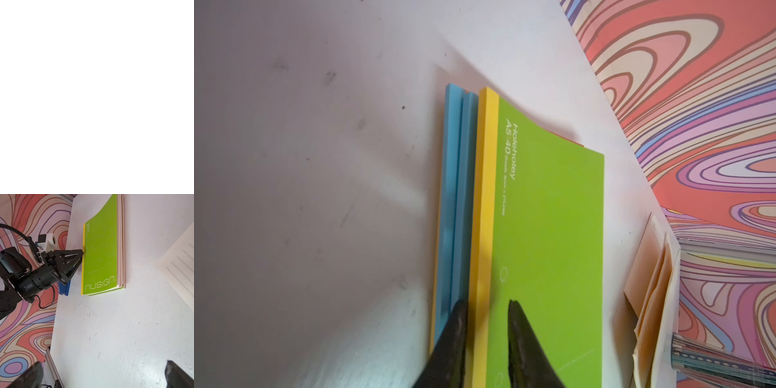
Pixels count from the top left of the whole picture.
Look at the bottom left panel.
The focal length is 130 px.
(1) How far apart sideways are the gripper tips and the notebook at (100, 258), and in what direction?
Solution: 0.6 in to the left
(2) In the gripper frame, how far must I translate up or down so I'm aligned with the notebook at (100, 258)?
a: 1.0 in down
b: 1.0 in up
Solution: b
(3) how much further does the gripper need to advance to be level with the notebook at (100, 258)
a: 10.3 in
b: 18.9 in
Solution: a
